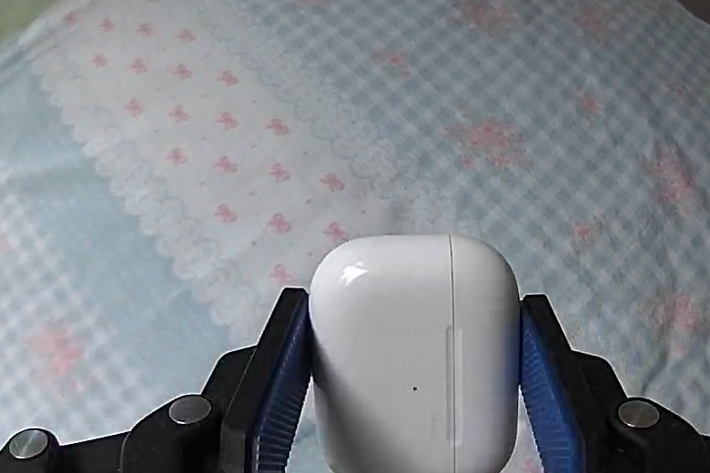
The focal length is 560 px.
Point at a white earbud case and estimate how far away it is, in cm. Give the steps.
Pixel: (414, 365)
Opposite edges: (313, 364), (520, 364)
Apparent size = 520 − 313 = 207 px
Physical size ≈ 3.9 cm
Distance from the camera = focal length × physical size / apparent size = 560 × 3.9 / 207 = 10.6 cm
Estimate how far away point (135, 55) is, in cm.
41.9
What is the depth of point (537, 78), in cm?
45.1
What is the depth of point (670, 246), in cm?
40.5
